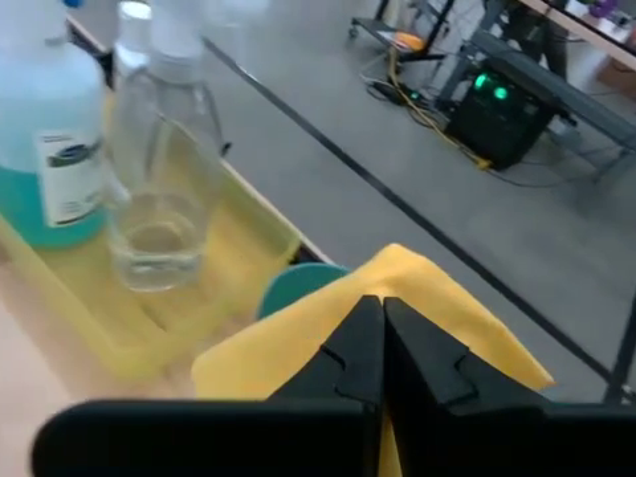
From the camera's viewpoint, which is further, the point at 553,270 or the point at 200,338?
the point at 553,270

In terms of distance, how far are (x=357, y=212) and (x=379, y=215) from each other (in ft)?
0.387

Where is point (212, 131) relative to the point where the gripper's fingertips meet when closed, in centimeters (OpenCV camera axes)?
(-9.0, -9.4, 19.9)

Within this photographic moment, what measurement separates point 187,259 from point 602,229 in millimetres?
2943

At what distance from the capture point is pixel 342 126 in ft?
8.179

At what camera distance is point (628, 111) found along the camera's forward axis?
103.09 inches

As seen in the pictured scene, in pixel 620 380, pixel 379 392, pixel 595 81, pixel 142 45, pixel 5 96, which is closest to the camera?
pixel 379 392

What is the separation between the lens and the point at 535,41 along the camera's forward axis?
8.475ft

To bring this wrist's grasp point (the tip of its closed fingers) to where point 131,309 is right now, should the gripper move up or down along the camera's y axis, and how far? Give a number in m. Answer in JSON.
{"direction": "down", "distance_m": 0.042}

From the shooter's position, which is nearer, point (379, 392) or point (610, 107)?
point (379, 392)

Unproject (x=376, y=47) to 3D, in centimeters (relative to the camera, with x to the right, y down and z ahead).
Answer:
(47.7, -153.4, 344.4)

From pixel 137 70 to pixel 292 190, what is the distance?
68.21 inches

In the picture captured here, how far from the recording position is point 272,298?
30.1 centimetres

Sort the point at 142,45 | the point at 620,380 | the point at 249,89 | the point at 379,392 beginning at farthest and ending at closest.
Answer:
the point at 249,89 > the point at 620,380 > the point at 142,45 > the point at 379,392

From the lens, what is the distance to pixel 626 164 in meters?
2.755

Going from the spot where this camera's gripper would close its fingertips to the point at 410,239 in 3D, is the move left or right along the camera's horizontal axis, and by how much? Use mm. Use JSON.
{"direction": "right", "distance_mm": 423}

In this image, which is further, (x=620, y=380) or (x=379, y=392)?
(x=620, y=380)

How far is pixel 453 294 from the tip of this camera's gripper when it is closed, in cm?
2.2

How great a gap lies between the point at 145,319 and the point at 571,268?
2393 millimetres

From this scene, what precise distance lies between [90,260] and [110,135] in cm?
13.9

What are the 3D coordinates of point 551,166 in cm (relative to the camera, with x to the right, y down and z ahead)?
(168.4, -51.9, 300.7)

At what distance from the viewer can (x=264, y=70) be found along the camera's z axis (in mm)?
2648

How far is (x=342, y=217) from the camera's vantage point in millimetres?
1978

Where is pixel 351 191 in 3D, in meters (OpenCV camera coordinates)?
(0.171, -0.232, 2.141)

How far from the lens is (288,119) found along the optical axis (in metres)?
2.389

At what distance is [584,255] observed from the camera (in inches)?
92.79

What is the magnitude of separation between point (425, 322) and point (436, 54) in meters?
3.528
